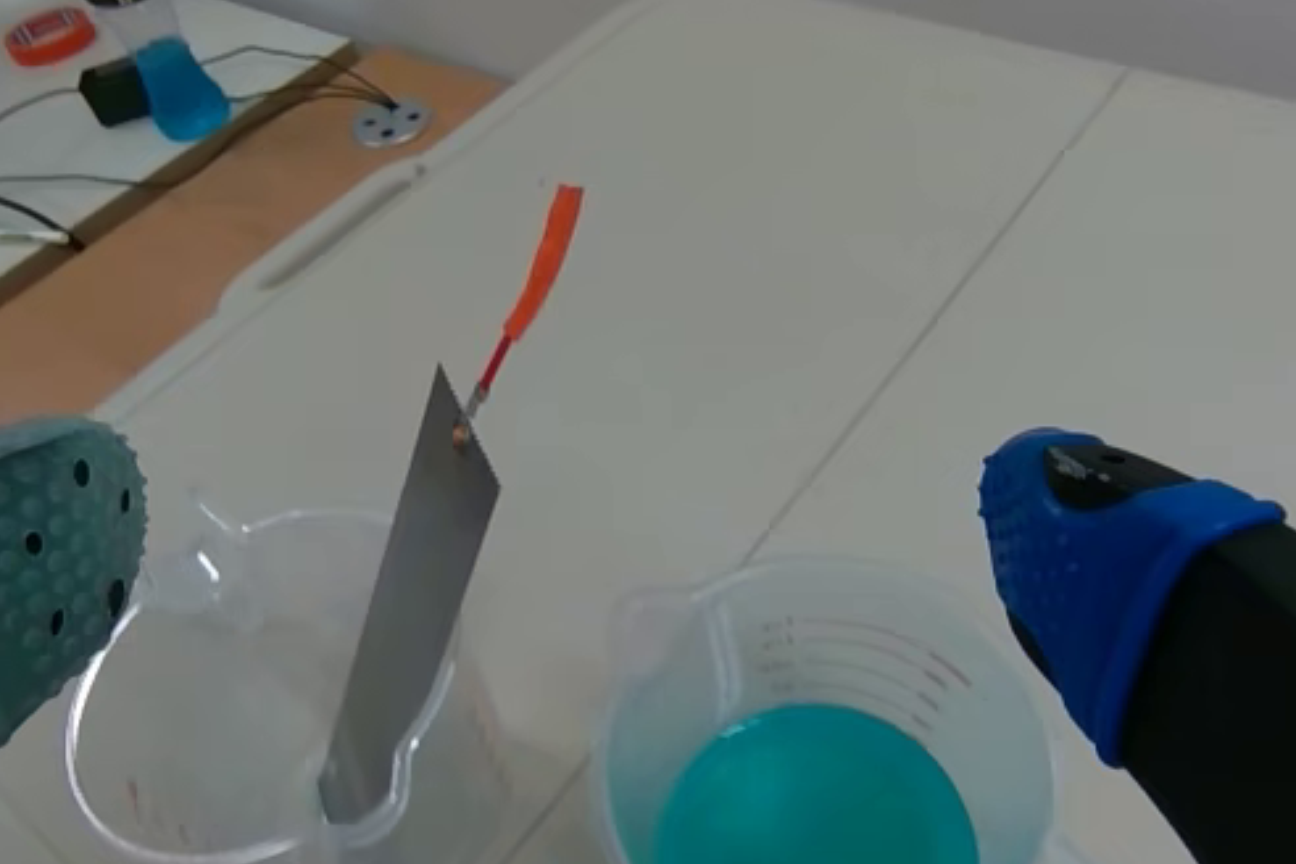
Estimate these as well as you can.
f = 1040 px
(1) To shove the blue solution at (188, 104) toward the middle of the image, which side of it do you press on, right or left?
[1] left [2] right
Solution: [1]
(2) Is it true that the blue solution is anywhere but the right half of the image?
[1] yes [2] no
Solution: [1]
